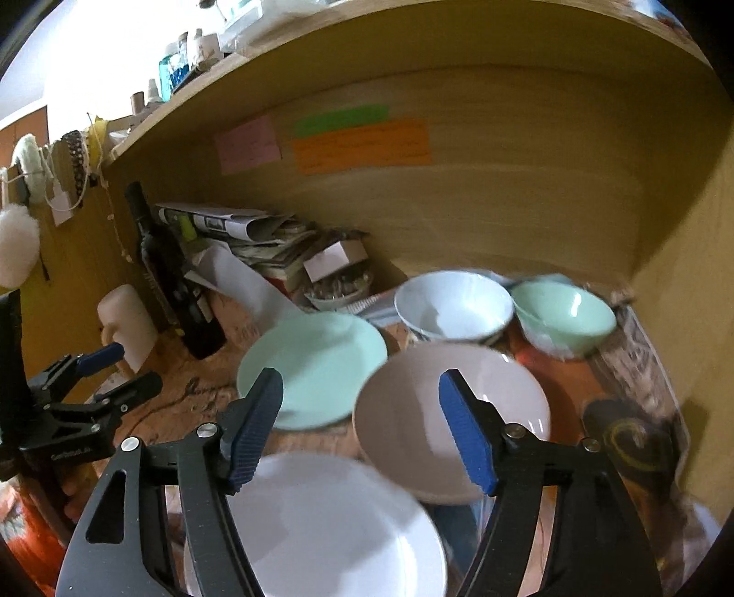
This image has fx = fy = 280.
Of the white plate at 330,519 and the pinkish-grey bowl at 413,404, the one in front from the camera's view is the white plate.
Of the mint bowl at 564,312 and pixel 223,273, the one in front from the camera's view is the mint bowl at 564,312.
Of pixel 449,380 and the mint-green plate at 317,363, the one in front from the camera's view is pixel 449,380.
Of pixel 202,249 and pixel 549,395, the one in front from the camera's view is pixel 549,395.
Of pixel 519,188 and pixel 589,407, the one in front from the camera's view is pixel 589,407.
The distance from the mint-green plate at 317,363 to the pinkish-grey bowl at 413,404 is 14 centimetres.
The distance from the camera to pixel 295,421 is 27 centimetres.
